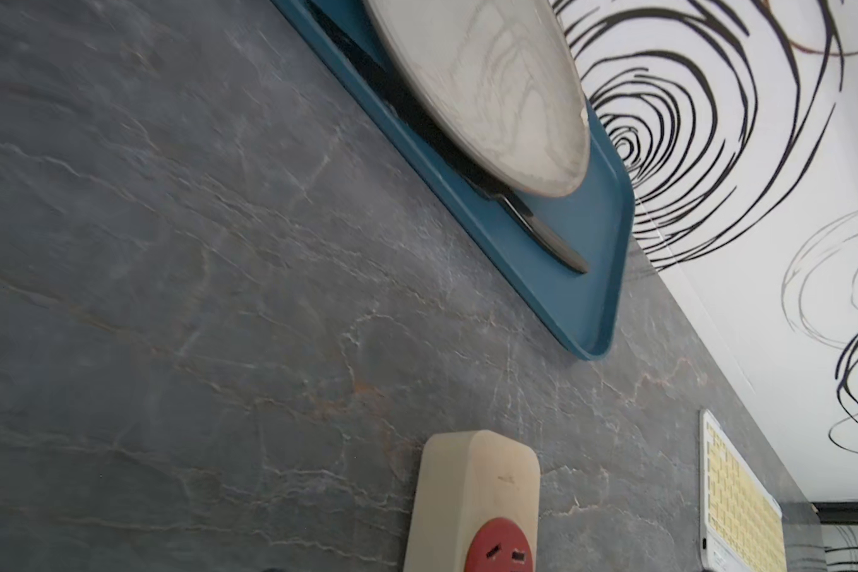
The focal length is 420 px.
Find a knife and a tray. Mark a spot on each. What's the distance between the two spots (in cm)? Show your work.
Knife: at (386, 83), depth ≈ 20.7 cm
Tray: at (576, 301), depth ≈ 30.0 cm
Difference in the image plane ≈ 14.5 cm
Depth difference = 30.0 − 20.7 = 9.3 cm
Distance = √(difference in the image plane² + depth difference²) = √(14.5² + 9.3²) = 17.2 cm
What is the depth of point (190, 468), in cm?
12.5
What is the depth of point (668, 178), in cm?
41.6
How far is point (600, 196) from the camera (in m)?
0.365
